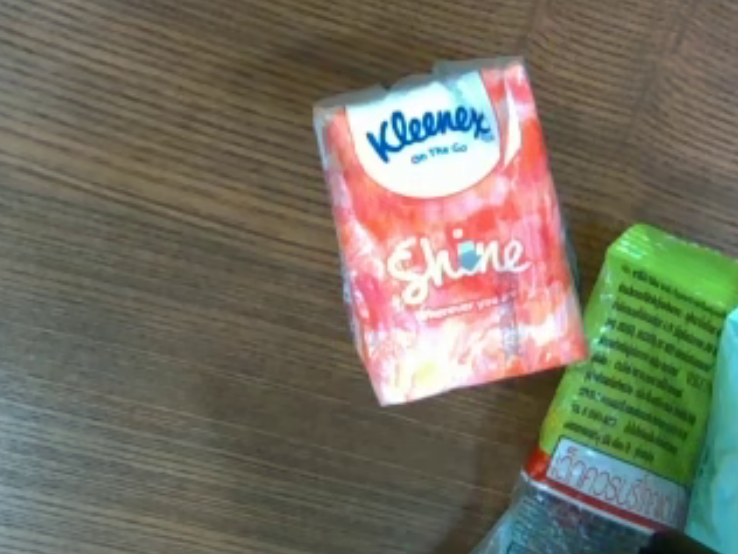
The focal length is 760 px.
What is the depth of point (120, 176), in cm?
20.4
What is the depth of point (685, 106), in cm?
20.4
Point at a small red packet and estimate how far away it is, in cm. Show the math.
Position in the image: (461, 300)
Opposite edges: (412, 78), (482, 381)
Span in pixels = sqrt((482 - 412)**2 + (381 - 78)**2) = 311 px
Real span ~ 7.4 cm
Depth = focal length * real span / span in pixels = 760 * 7.4 / 311 = 18.1 cm
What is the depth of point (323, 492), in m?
0.227
